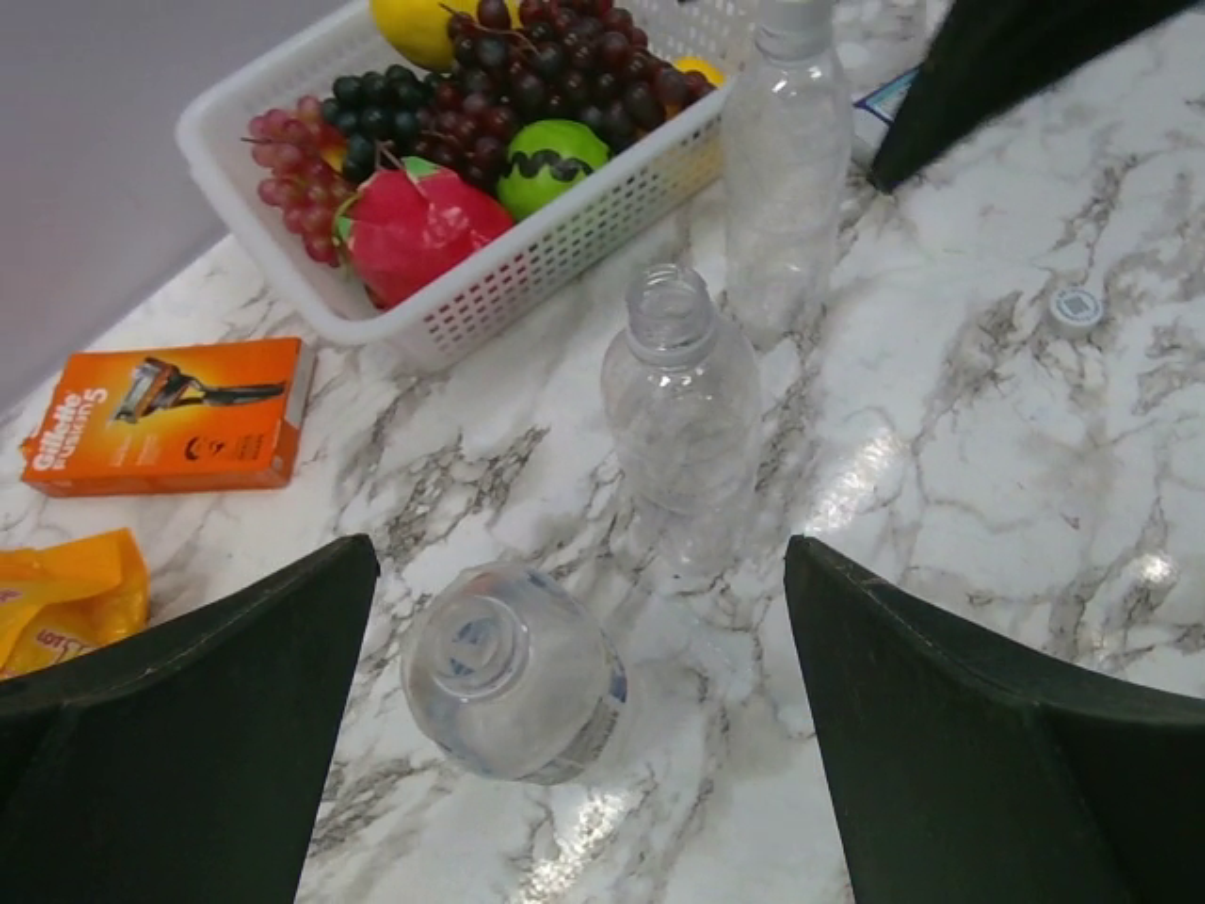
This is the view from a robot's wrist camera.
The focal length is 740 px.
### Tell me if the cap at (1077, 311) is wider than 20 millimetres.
Yes

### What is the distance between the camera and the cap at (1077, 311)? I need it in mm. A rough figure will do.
434 millimetres

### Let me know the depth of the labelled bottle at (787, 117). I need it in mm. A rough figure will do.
327 millimetres

